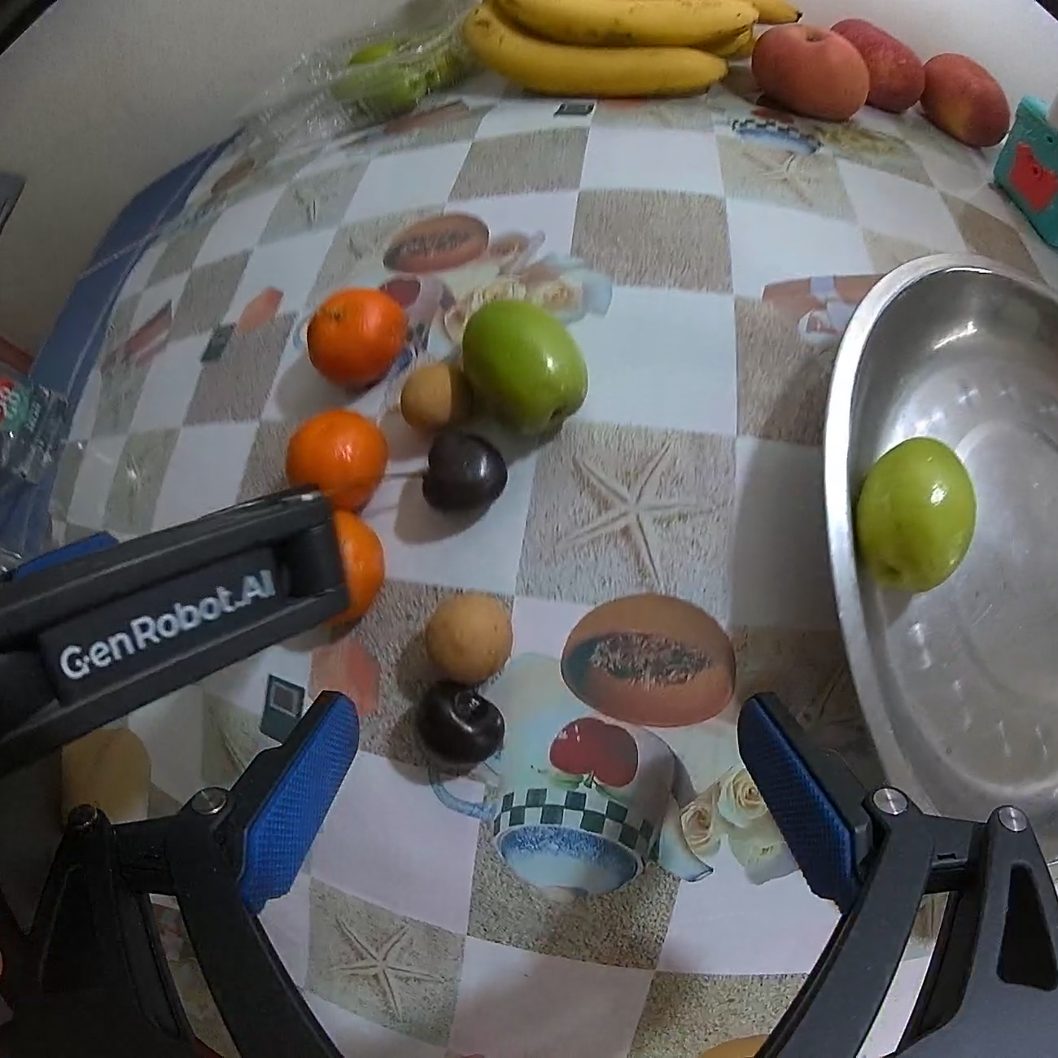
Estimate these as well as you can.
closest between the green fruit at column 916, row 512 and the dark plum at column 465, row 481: The green fruit.
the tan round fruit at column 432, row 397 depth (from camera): 0.15 meters.
